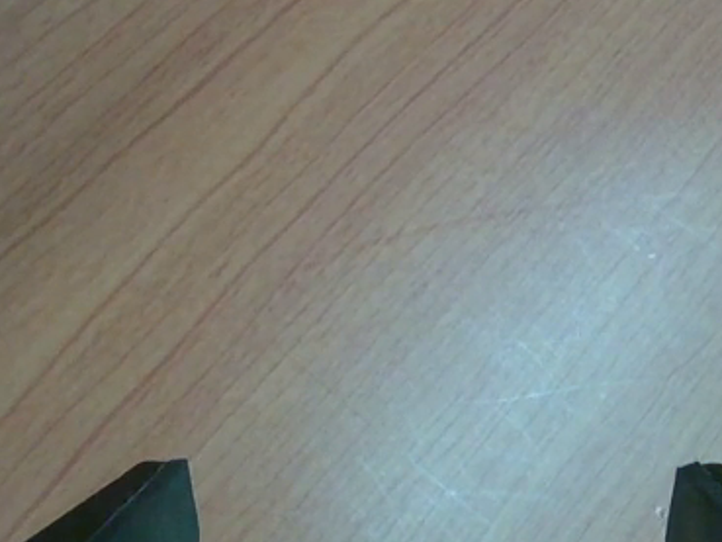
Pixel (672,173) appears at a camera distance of 21.5 cm.
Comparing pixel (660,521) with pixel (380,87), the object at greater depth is pixel (660,521).
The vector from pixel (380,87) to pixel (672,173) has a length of 9.1 cm.
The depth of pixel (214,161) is 17.8 cm.
